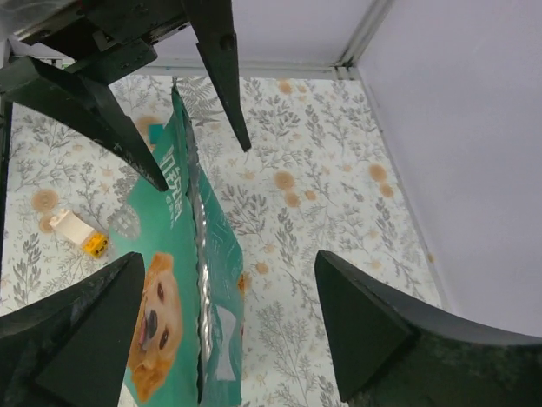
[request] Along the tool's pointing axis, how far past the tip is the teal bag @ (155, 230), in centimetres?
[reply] 11.1 cm
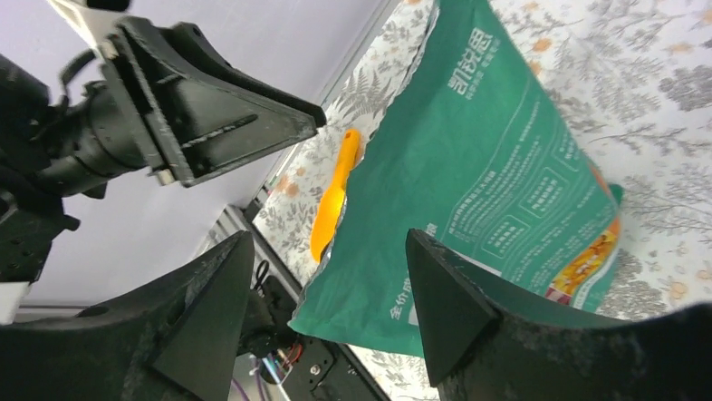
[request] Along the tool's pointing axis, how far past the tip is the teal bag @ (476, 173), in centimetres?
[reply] 8.0 cm
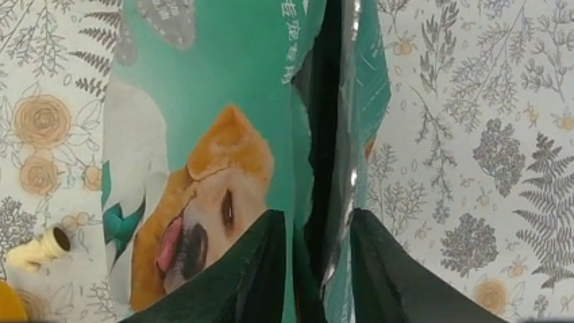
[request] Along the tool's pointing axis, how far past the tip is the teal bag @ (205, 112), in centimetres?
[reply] 8.0 cm
